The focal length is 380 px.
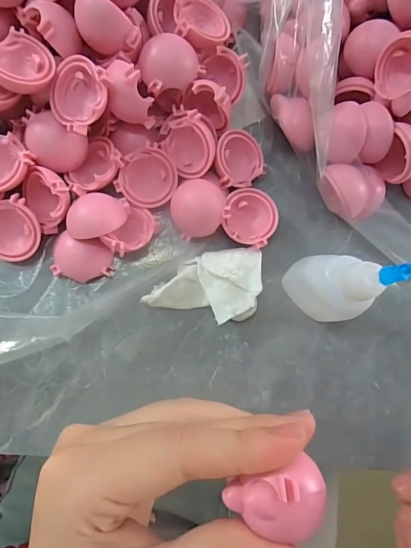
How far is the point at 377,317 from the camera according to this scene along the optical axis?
0.700 ft

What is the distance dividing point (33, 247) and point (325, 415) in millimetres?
175

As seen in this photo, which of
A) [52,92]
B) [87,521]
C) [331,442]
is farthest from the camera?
[331,442]

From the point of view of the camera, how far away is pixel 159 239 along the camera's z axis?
205 mm

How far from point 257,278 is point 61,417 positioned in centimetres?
12.1

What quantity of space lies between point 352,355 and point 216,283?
87mm

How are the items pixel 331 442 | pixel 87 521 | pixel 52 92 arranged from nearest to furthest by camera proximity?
1. pixel 87 521
2. pixel 52 92
3. pixel 331 442

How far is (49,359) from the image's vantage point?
0.624ft

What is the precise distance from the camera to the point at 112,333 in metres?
0.20

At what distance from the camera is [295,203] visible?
8.53 inches

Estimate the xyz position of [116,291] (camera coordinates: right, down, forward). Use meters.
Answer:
(-0.047, 0.009, 0.200)

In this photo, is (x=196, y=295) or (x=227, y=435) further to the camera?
(x=196, y=295)

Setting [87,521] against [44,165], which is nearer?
[87,521]

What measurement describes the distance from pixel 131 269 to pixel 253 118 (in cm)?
11.0

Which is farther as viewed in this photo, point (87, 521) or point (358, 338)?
point (358, 338)

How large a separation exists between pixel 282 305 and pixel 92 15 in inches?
6.54

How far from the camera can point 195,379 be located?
19.8cm

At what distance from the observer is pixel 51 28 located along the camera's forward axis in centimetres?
16.6

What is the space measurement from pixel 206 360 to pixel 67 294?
8.0cm

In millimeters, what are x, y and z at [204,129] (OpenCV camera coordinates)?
(-1, -69, 182)

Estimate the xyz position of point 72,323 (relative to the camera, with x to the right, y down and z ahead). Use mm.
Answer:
(-68, 25, 192)

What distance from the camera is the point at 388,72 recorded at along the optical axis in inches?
7.37

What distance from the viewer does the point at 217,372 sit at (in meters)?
0.20
